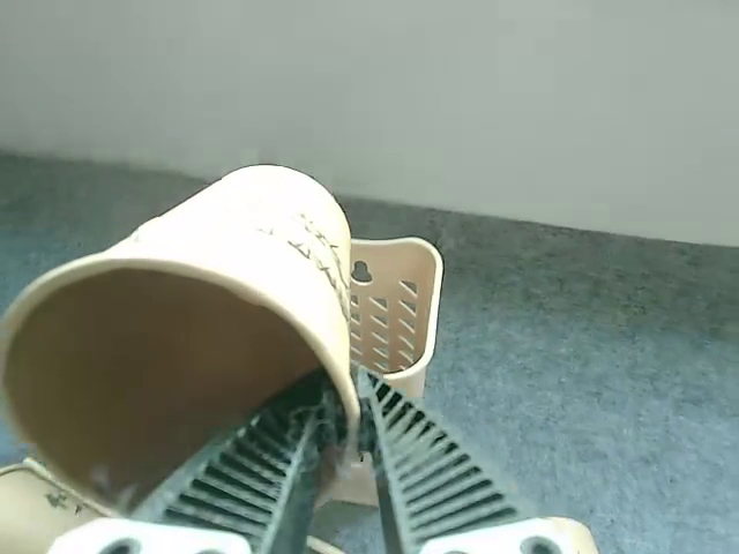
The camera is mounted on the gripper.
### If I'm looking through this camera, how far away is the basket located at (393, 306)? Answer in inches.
Close to 11.0 in.

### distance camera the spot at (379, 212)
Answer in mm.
It's about 490 mm away.

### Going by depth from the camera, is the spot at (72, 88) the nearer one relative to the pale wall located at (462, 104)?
nope

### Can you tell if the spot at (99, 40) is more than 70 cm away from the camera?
nope

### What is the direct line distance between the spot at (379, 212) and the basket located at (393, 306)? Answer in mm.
Just about 223 mm.

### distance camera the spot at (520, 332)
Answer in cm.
The depth is 39.9 cm.

